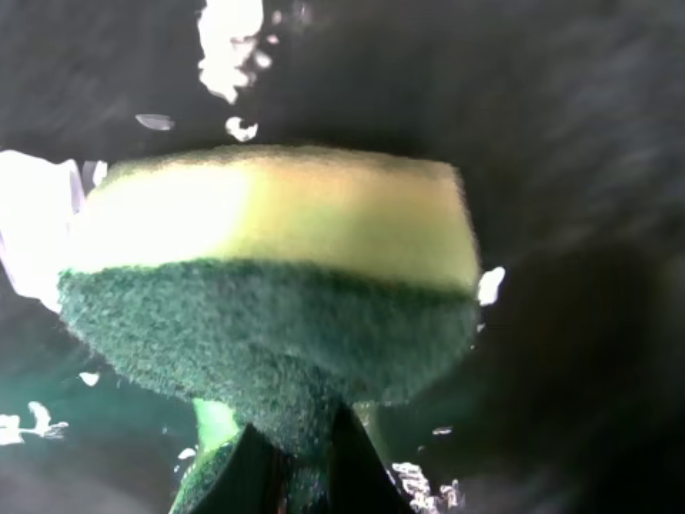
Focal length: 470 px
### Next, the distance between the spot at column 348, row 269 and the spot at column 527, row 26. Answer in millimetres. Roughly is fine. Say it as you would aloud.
Forty-seven millimetres.

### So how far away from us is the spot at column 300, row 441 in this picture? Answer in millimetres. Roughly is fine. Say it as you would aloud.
Seventy-seven millimetres.

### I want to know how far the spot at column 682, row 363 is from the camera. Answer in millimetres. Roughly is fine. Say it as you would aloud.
Ninety-five millimetres.

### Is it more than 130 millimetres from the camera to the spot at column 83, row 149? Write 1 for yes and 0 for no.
0

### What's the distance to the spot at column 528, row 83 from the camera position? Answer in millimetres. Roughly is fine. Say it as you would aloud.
Seventy-seven millimetres.

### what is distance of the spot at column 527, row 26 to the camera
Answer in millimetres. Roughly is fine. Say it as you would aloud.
Seventy-four millimetres.

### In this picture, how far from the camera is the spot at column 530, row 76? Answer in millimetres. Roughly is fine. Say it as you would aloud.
Seventy-six millimetres.

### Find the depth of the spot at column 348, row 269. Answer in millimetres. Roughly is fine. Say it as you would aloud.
Sixty-nine millimetres.

